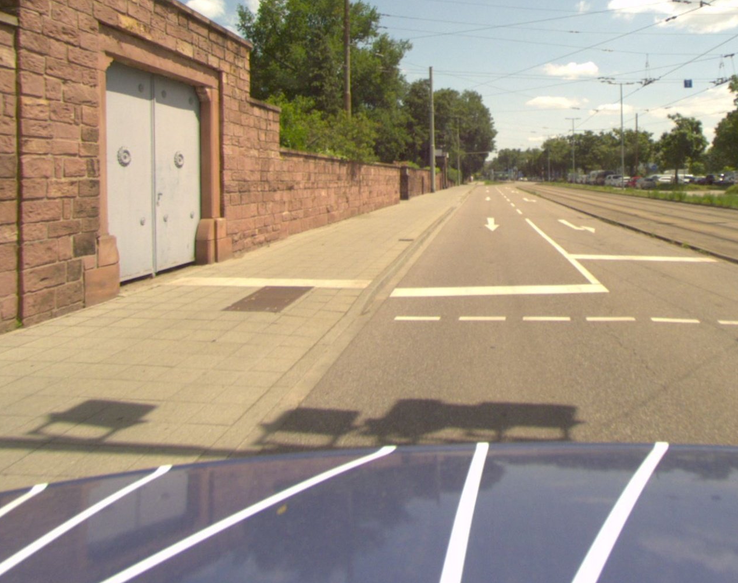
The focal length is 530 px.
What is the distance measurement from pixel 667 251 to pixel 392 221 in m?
8.96

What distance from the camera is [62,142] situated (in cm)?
615

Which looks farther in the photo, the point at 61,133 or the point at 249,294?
the point at 249,294

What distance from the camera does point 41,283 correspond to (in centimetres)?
615

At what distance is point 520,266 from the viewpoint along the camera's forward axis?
9397mm

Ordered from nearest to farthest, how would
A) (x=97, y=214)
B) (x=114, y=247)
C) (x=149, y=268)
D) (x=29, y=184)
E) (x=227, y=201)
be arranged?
(x=29, y=184) → (x=97, y=214) → (x=114, y=247) → (x=149, y=268) → (x=227, y=201)

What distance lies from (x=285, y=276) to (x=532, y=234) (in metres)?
8.15

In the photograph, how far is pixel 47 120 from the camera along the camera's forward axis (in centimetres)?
591

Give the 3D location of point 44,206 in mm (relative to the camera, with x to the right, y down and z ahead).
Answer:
(-3141, -923, 6048)

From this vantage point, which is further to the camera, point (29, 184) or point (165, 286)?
point (165, 286)

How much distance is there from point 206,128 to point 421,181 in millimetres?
29688

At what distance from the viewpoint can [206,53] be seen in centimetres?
853

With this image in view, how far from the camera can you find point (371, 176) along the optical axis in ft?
67.2

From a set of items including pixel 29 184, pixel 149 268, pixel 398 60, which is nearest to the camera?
pixel 29 184

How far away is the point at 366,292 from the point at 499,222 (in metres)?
12.3

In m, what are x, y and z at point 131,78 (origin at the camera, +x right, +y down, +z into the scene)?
(-3.05, -2.82, 7.35)

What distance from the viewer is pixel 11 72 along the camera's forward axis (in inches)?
216

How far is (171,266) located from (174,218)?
2.33ft

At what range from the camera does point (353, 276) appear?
349 inches

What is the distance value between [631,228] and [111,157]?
14007 millimetres

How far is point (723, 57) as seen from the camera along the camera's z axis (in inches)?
704

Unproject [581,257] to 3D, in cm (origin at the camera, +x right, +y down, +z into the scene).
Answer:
(427, -61, 1012)

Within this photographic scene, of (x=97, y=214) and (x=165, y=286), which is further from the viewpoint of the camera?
(x=165, y=286)
